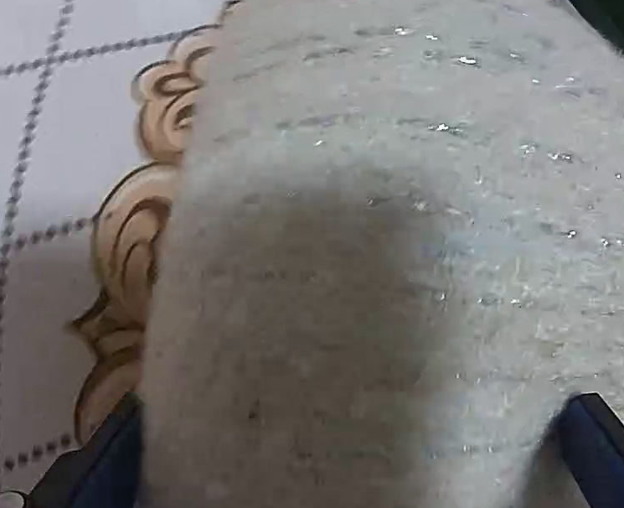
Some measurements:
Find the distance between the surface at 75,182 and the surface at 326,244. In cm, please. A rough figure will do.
They're about 8cm apart.
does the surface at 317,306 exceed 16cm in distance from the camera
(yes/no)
no
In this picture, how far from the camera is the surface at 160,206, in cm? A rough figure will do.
15cm or so.
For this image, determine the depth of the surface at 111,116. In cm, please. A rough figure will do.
Depth: 15cm.
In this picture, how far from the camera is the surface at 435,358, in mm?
I'd estimate 98mm.
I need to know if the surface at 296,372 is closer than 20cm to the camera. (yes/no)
yes
